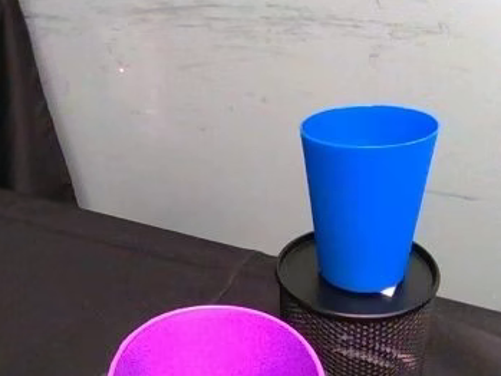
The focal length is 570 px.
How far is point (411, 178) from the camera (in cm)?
25.2
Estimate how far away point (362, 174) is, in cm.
25.0
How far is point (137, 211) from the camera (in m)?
1.00
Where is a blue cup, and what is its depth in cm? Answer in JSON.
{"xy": [366, 152], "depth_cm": 24.4}
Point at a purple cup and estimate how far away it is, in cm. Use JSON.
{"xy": [188, 363], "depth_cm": 16.2}
